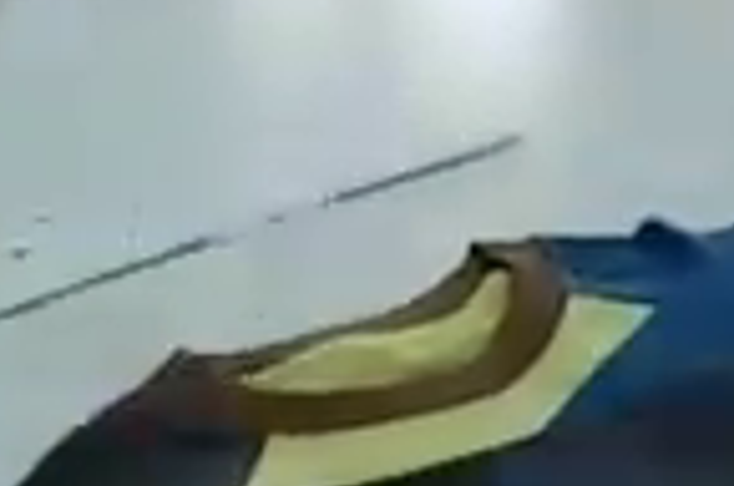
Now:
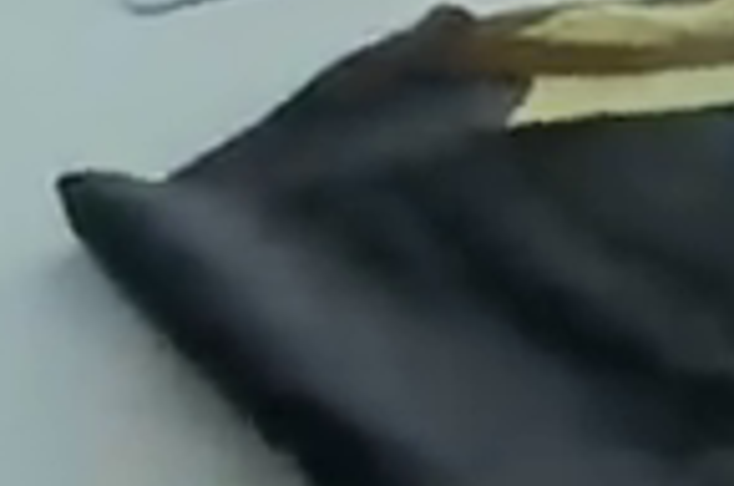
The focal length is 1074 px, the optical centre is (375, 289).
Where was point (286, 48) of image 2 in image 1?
[33, 395]
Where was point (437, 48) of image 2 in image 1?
[174, 400]
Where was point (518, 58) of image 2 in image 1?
[252, 412]
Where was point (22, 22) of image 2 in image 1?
out of view
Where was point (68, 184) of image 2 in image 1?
out of view
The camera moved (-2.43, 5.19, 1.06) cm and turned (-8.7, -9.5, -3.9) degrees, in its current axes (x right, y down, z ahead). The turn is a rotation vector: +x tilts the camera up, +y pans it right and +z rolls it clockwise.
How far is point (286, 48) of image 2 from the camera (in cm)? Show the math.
In image 1: (33, 395)
Lens distortion: too large to triangulate
Depth: about 32.5 cm
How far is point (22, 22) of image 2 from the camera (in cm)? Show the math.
In image 1: out of view, so can't triangulate
Depth: about 37.6 cm
